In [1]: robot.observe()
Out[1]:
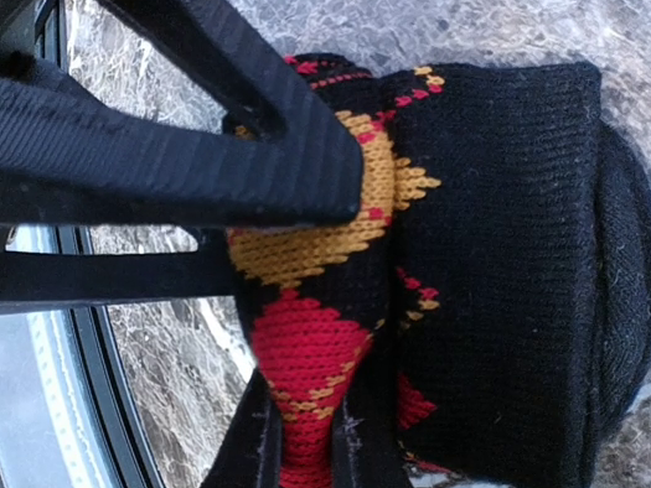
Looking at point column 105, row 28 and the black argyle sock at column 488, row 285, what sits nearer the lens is the black argyle sock at column 488, row 285.
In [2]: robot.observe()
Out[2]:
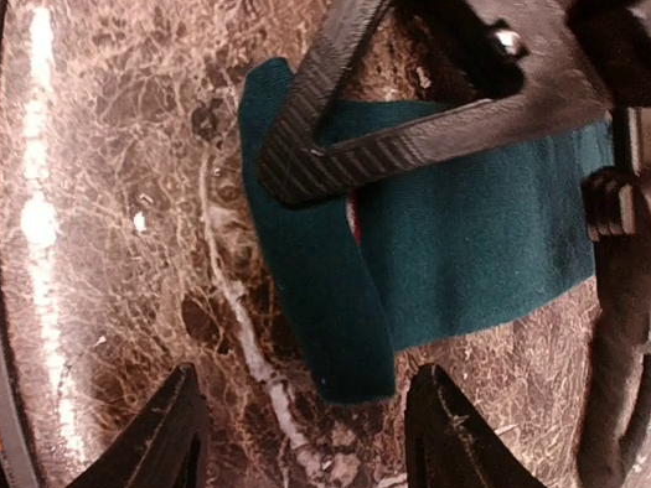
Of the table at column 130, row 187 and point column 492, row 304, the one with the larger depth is point column 492, row 304.
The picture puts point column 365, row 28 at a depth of 82 mm.
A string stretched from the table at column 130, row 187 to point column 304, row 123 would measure 50 mm.
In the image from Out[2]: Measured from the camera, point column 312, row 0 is 123 mm away.
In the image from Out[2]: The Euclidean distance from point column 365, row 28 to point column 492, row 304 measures 103 mm.
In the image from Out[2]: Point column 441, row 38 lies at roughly 105 mm from the camera.
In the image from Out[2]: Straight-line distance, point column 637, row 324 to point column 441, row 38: 101 mm.
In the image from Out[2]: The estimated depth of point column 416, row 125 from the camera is 88 mm.
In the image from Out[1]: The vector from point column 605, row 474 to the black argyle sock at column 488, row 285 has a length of 49 mm.
